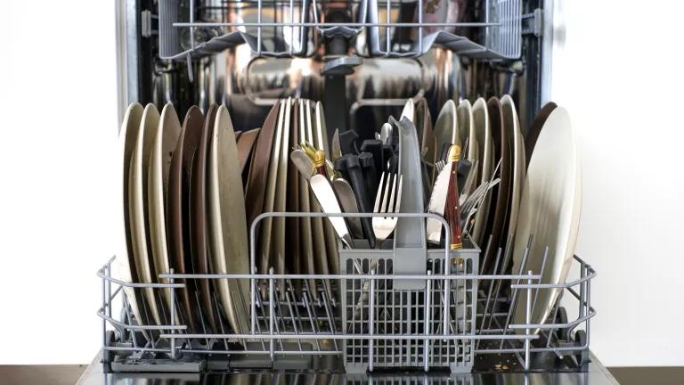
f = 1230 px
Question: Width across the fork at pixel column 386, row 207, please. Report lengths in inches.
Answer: Something like 1.0 in.

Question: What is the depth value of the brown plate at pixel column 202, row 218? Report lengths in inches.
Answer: 52.8 in, roughly.

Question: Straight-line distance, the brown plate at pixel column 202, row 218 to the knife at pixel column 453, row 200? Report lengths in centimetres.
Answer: Somewhere around 27.4 cm.

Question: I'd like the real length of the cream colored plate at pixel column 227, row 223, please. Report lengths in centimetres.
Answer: around 26.1 cm

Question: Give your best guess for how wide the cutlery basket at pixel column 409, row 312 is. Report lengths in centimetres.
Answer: Something like 14.3 cm.

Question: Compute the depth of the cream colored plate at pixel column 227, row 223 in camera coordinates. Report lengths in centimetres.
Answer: 142.5 cm from the camera.

